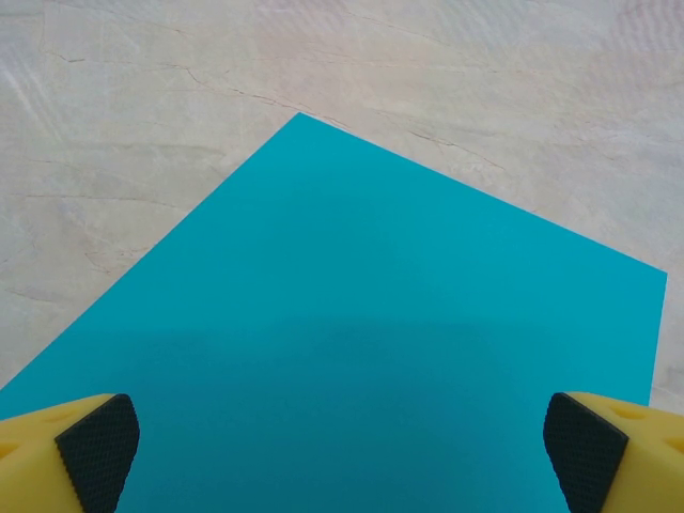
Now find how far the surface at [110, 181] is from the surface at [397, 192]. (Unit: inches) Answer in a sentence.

A string stretched from the surface at [397, 192] to the surface at [110, 181] would measure 5.1 inches.

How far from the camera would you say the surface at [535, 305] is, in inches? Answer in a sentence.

The surface at [535, 305] has a depth from the camera of 6.5 inches.

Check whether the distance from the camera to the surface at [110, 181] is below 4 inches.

Nope

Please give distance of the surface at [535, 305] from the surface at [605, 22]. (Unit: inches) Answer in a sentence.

The direct distance between the surface at [535, 305] and the surface at [605, 22] works out to 10.4 inches.

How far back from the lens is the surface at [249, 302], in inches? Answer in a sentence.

By my estimate, the surface at [249, 302] is 6.2 inches from the camera.

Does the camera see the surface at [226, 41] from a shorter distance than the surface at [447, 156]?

Nope

